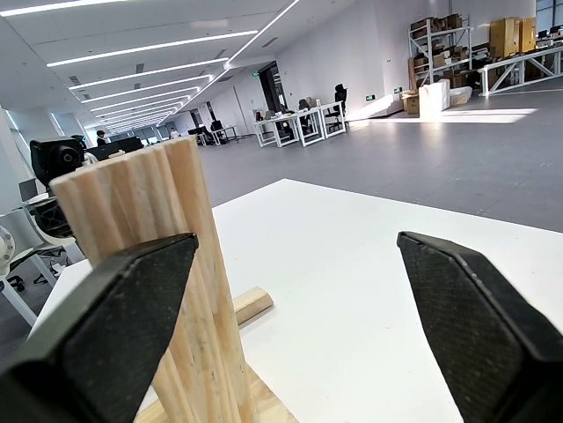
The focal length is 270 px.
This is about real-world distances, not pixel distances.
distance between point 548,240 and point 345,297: 27.0cm
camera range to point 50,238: 29.9cm
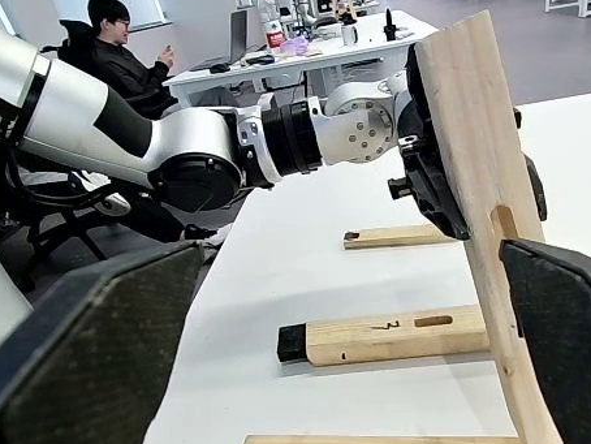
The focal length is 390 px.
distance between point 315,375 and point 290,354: 2.6cm
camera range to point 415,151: 23.5cm
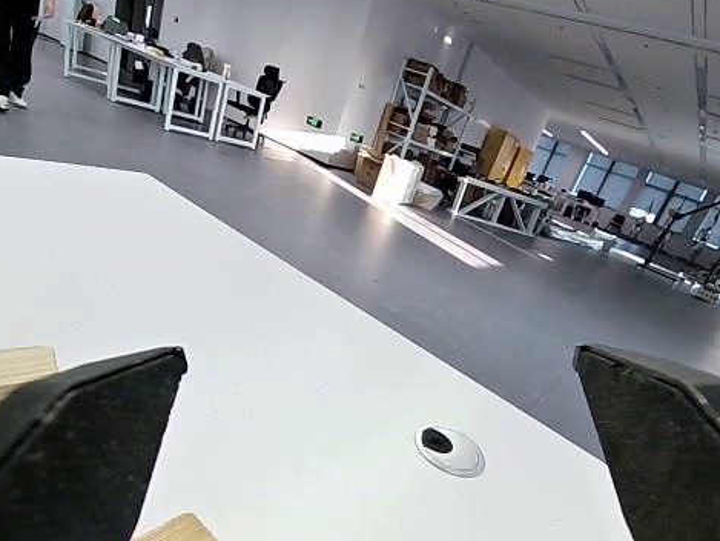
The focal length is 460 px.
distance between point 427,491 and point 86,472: 27.2cm
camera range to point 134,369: 8.1cm
